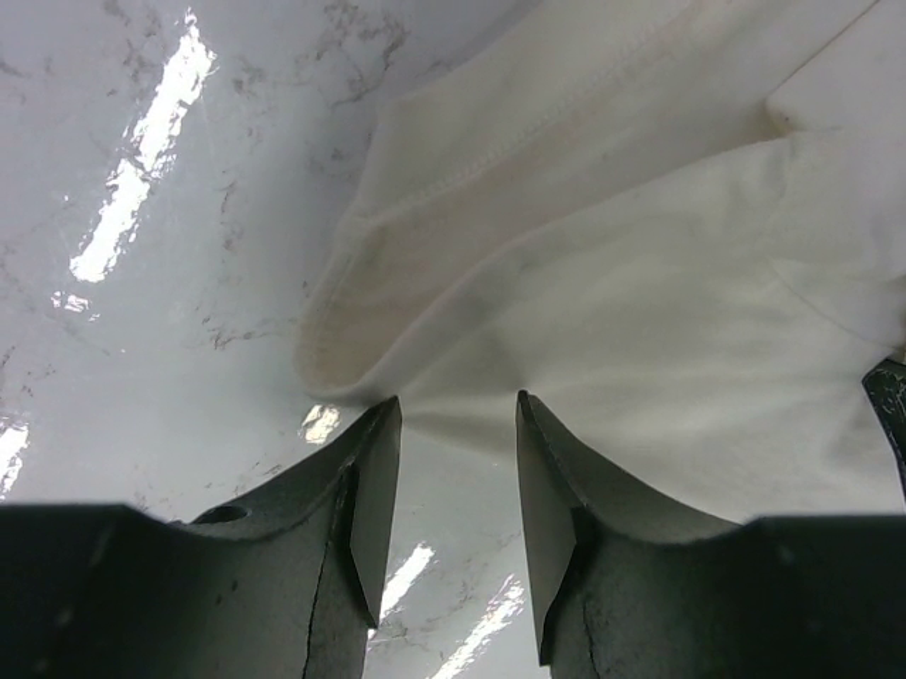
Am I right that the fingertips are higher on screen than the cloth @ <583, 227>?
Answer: No.
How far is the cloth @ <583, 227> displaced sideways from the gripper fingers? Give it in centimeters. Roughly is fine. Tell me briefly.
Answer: The off-center distance of the cloth @ <583, 227> from the gripper centerline is 3 cm right.
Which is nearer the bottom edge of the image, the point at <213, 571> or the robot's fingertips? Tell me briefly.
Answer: The point at <213, 571> is nearer the bottom of the image than the robot's fingertips.
